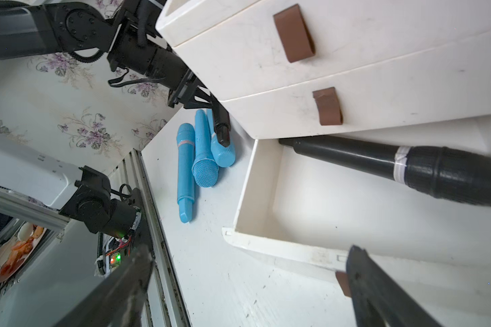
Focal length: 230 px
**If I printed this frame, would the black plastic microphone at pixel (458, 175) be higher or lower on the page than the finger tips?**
higher

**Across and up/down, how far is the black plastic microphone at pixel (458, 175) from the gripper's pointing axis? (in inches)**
7 inches right and 1 inch down

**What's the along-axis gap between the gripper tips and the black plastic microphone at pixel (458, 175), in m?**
0.09 meters

